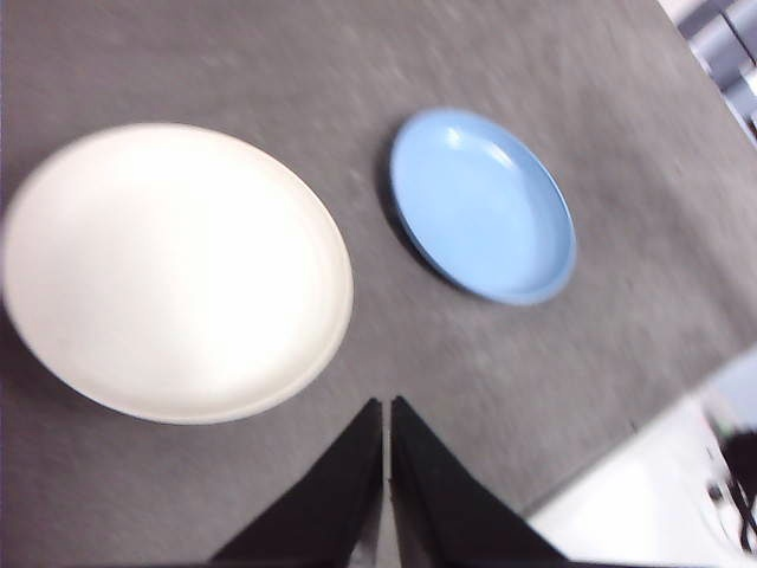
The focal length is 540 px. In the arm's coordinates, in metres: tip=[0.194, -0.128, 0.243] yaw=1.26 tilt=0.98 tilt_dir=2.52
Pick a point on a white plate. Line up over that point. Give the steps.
White plate: at (175, 272)
Where the gripper would land: (216, 536)
Error right in the image ≈ -0.053 m
Error up in the image ≈ 0.149 m
Image right, in the arm's axes = (cos(yaw), sin(yaw)) = (cos(1.26), sin(1.26)) = (0.306, 0.952)
Image up, in the arm's axes = (-sin(yaw), cos(yaw)) = (-0.952, 0.306)
Move = error right * image right + error up * image up = -0.053 * (0.306, 0.952) + 0.149 * (-0.952, 0.306) = (-0.158, -0.005) m
Target = tip + move = (0.194, -0.128) + (-0.158, -0.005) = (0.036, -0.133) m
Distance to move = sqrt((-0.158)^2 + (-0.005)^2) = 0.158 m
Lined up before the move (within 0.02 m)? 0.158 >= 0.02, so no
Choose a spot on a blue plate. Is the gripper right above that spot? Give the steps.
Blue plate: at (484, 205)
Where the gripper would land: (216, 536)
Error right in the image ≈ 0.201 m
Error up in the image ≈ 0.298 m
Image right, in the arm's axes = (cos(yaw), sin(yaw)) = (cos(1.26), sin(1.26)) = (0.306, 0.952)
Image up, in the arm's axes = (-sin(yaw), cos(yaw)) = (-0.952, 0.306)
Move = error right * image right + error up * image up = 0.201 * (0.306, 0.952) + 0.298 * (-0.952, 0.306) = (-0.222, 0.283) m
Target = tip + move = (0.194, -0.128) + (-0.222, 0.283) = (-0.028, 0.155) m
Distance to move = sqrt((-0.222)^2 + 0.283^2) = 0.360 m
Lined up (within 0.02 m)? 0.360 >= 0.02, so no
